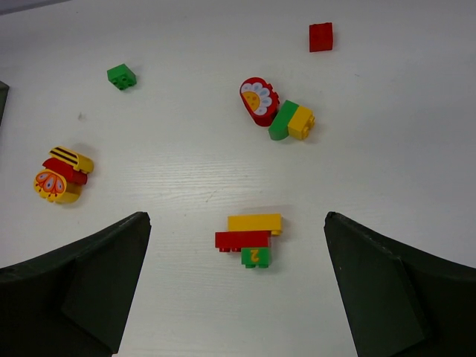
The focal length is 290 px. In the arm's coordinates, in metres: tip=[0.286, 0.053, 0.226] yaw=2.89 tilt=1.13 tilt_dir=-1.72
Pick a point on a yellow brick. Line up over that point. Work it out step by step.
Yellow brick: pixel (250, 222)
Where the gripper would land: (279, 241)
Error right in the image ~ -0.030 m
Error up in the image ~ 0.020 m
Image right, in the arm's axes = (cos(yaw), sin(yaw)) = (cos(2.89), sin(2.89)) = (-0.969, 0.249)
Image up, in the arm's axes = (-sin(yaw), cos(yaw)) = (-0.249, -0.969)
Move = error right * image right + error up * image up = -0.030 * (-0.969, 0.249) + 0.020 * (-0.249, -0.969) = (0.024, -0.027) m
Goal = tip + move = (0.286, 0.053) + (0.024, -0.027) = (0.310, 0.026) m
Length of the move = sqrt(0.024**2 + (-0.027)**2) = 0.036 m
Lined up to begin with (within 0.02 m)? 0.036 >= 0.02, so no
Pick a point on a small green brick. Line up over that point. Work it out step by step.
Small green brick: pixel (121, 76)
Where the gripper would land: (279, 241)
Error right in the image ~ -0.231 m
Error up in the image ~ 0.253 m
Image right, in the arm's axes = (cos(yaw), sin(yaw)) = (cos(2.89), sin(2.89)) = (-0.969, 0.249)
Image up, in the arm's axes = (-sin(yaw), cos(yaw)) = (-0.249, -0.969)
Move = error right * image right + error up * image up = -0.231 * (-0.969, 0.249) + 0.253 * (-0.249, -0.969) = (0.161, -0.303) m
Goal = tip + move = (0.286, 0.053) + (0.161, -0.303) = (0.447, -0.250) m
Length of the move = sqrt(0.161**2 + (-0.303)**2) = 0.343 m
Lined up to begin with (within 0.02 m)? 0.343 >= 0.02, so no
